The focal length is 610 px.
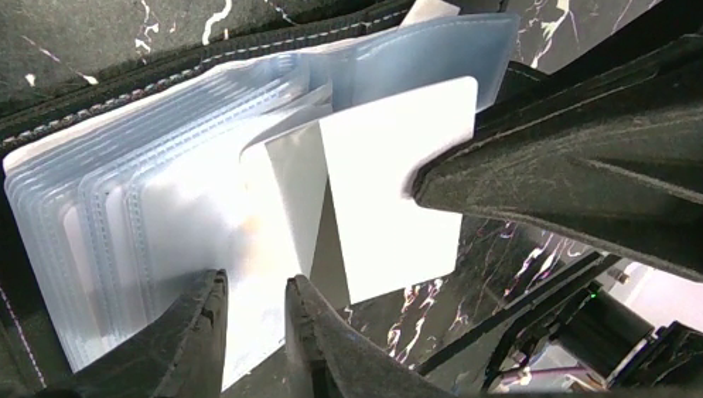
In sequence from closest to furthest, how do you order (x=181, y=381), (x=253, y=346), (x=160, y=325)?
(x=181, y=381), (x=160, y=325), (x=253, y=346)

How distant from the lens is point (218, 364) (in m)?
0.137

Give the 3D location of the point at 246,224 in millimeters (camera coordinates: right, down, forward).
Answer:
(-25, 6, 141)

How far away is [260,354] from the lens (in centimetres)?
17.5

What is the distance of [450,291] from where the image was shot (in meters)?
0.345

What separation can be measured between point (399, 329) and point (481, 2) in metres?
0.181

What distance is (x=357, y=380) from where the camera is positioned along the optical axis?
8.2 centimetres

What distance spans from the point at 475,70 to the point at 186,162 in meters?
0.090

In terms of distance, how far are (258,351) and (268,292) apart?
2.2 cm

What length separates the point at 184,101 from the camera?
12.5 cm

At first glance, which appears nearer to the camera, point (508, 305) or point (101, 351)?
point (101, 351)

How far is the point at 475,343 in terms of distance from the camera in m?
0.452

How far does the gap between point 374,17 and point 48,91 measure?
85mm

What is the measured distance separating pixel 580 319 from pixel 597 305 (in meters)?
0.019

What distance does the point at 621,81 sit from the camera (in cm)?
14.0

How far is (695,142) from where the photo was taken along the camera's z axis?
0.147 m

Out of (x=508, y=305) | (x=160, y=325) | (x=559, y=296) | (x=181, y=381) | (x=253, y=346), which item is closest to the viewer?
(x=181, y=381)

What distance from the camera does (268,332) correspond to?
17.2 centimetres

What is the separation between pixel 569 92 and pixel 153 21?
9.2 centimetres

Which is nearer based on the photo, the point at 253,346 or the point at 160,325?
the point at 160,325

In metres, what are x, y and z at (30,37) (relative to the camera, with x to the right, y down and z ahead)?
(-0.057, -0.029, 0.102)

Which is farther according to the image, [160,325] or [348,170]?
[348,170]

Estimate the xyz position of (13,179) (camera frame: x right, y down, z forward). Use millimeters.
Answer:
(-62, -4, 104)
